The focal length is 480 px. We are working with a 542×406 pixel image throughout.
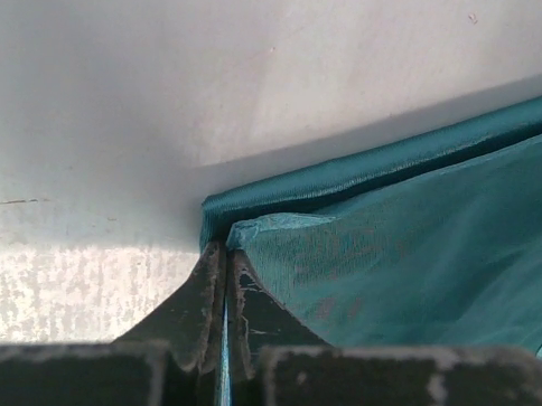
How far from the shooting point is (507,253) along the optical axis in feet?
0.78

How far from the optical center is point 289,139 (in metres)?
0.14

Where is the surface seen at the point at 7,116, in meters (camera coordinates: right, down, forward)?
(-0.058, -0.019, 0.101)

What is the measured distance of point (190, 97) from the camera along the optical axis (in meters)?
0.12

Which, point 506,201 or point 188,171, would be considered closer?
point 188,171

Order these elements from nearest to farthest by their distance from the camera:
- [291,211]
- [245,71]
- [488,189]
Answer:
[245,71] → [291,211] → [488,189]

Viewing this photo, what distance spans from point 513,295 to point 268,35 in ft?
0.72

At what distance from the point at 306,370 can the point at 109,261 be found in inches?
4.50

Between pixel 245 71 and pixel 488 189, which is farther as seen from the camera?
pixel 488 189

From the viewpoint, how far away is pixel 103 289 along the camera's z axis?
0.14 m

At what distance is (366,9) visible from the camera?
130mm

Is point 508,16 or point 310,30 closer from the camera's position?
point 310,30

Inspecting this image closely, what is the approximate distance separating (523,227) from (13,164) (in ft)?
0.70

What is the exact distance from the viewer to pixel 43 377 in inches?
1.24

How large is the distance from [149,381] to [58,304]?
0.386 feet

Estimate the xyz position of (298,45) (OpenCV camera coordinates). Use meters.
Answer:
(0.007, -0.041, 0.126)

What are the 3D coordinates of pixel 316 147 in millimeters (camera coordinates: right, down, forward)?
(14, -17, 149)

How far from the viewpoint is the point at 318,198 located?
15.6cm

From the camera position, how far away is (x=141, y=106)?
0.377 ft

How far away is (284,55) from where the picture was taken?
126mm

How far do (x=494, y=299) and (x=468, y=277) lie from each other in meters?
0.04

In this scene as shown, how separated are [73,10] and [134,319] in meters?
0.10

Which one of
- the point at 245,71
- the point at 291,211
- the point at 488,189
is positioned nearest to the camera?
the point at 245,71
